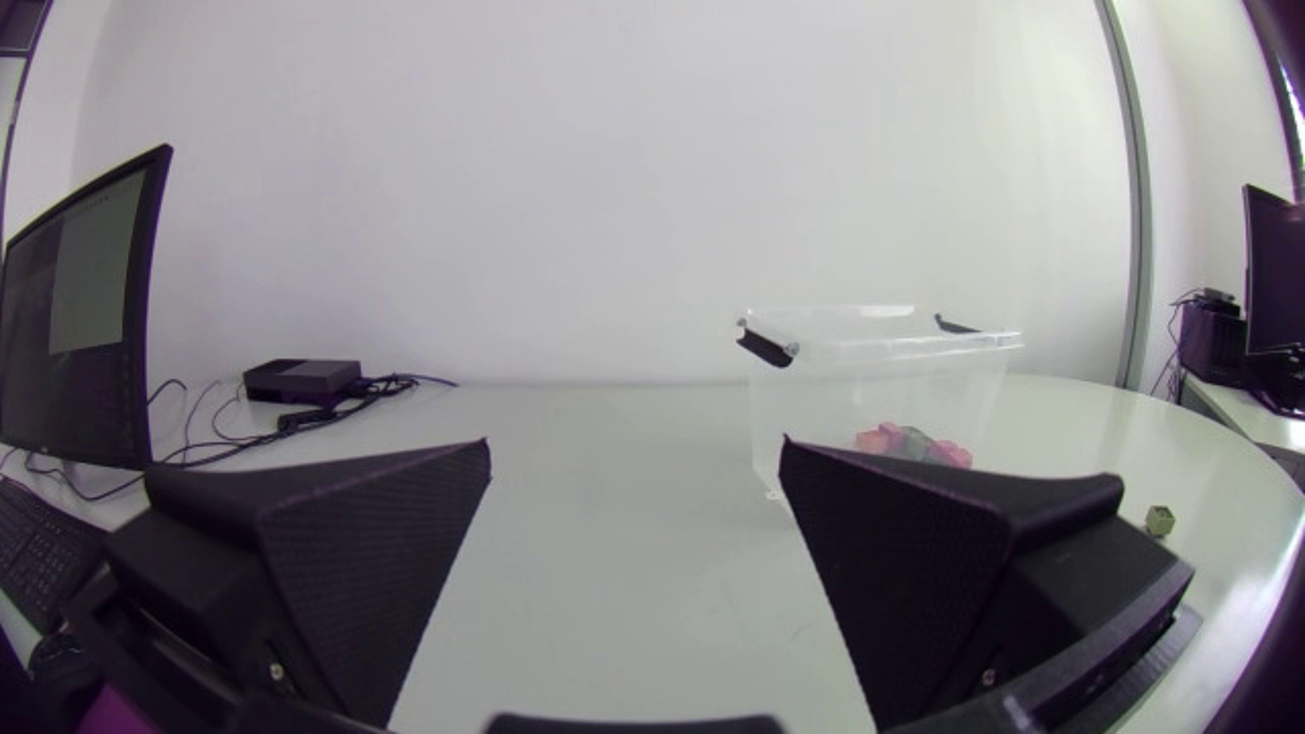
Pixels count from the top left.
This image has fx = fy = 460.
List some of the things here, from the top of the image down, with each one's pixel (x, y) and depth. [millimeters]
1. black box: [278, 380], 663 mm
2. clear plastic storage bin: [908, 382], 338 mm
3. pink object: [869, 441], 357 mm
4. pink object: [945, 451], 393 mm

